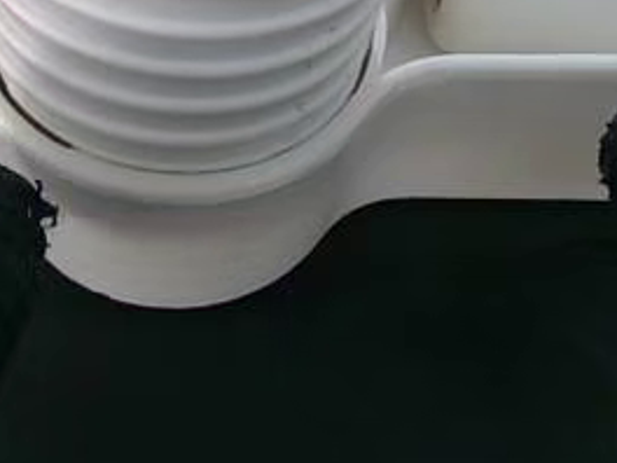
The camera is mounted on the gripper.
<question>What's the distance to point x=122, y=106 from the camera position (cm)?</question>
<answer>Around 10.2 centimetres.</answer>
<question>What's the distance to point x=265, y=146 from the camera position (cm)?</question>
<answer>Around 11.1 centimetres.</answer>
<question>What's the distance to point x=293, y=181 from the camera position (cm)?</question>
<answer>Around 11.8 centimetres.</answer>
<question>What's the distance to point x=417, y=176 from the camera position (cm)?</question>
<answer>Around 14.8 centimetres.</answer>
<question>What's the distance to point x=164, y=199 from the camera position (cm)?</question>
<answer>Around 11.3 centimetres.</answer>
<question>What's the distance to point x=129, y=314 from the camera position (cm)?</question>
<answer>Around 14.1 centimetres.</answer>
